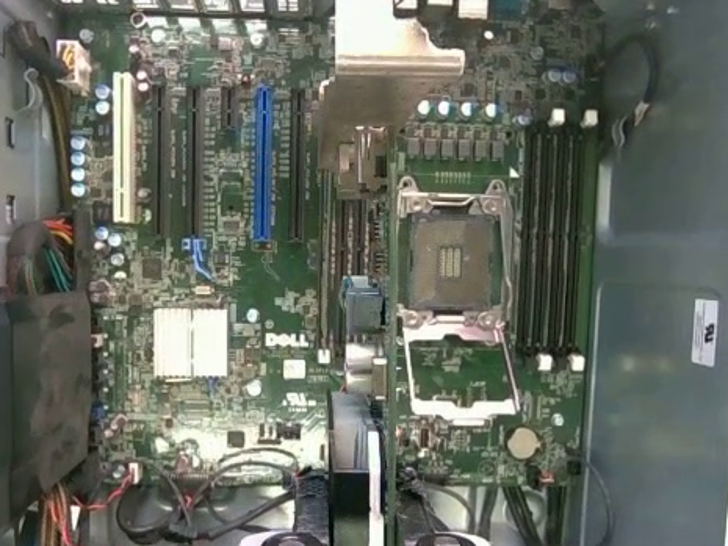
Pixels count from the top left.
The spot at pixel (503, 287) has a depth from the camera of 0.389 m.
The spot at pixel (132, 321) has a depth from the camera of 0.366 m.
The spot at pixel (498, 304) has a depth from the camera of 0.389 m.
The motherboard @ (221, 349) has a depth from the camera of 0.367 m.
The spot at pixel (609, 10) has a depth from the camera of 0.344 m.
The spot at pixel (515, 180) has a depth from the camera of 0.390 m.
